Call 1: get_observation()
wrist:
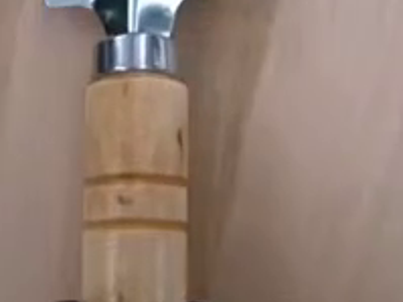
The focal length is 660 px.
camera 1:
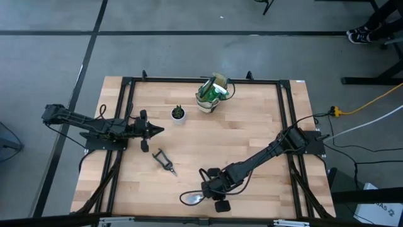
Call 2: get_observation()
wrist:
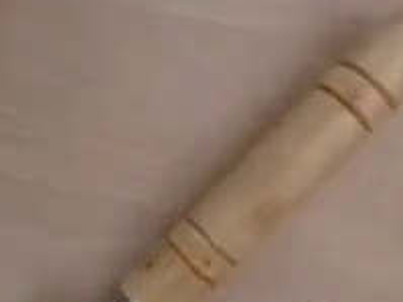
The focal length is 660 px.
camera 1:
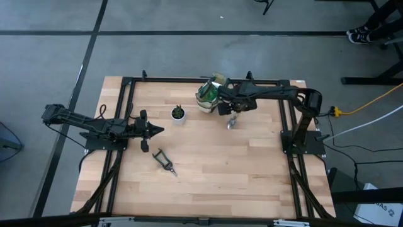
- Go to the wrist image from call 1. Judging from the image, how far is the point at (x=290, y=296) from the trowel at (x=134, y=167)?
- 1.5 inches
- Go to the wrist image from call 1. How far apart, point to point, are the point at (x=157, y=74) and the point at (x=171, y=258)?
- 1.1 inches
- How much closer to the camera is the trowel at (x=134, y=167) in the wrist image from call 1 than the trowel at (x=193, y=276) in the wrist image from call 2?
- 2.4 inches
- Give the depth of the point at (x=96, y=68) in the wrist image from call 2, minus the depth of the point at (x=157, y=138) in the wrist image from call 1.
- 2.3 inches
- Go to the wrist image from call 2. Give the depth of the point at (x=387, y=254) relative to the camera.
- 7.1 inches
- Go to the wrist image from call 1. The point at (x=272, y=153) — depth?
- 4.7 inches
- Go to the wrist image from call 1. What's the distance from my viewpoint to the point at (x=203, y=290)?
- 4.6 inches
